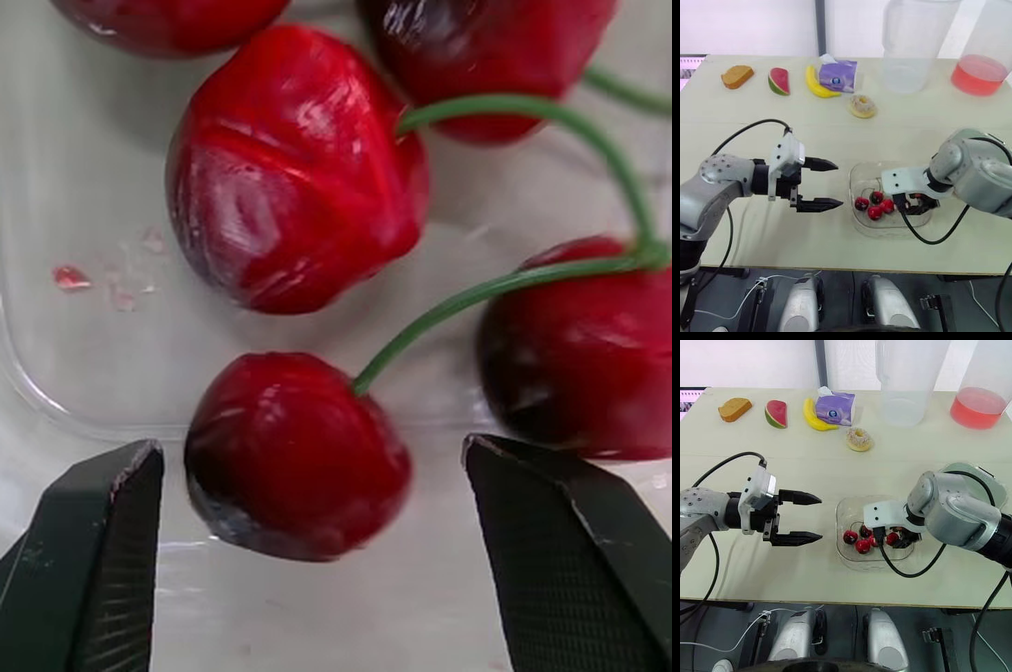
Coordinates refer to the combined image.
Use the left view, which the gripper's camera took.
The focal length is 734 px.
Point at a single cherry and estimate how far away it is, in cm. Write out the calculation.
Pixel: (299, 457)
Edges: (192, 423), (408, 495)
Size in the image = sqrt((408 - 192)^2 + (495 - 423)^2) = 228 px
Real size: about 3.1 cm
Depth = focal length * real size / size in the image = 734 * 3.1 / 228 = 10.0 cm
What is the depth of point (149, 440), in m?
0.108
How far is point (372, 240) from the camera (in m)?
0.082
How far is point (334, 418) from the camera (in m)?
0.093
